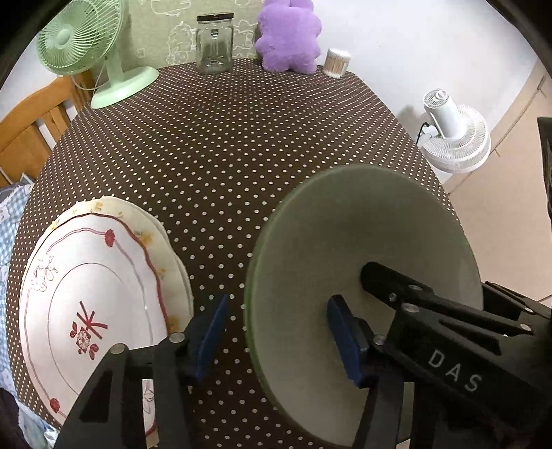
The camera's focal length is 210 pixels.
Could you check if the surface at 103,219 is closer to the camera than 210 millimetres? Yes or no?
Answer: Yes
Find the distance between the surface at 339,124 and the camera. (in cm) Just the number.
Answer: 29
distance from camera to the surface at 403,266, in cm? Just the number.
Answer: 11
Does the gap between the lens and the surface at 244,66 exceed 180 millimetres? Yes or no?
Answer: Yes
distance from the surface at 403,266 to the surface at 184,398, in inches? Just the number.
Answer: 5
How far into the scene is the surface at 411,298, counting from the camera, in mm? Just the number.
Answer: 76
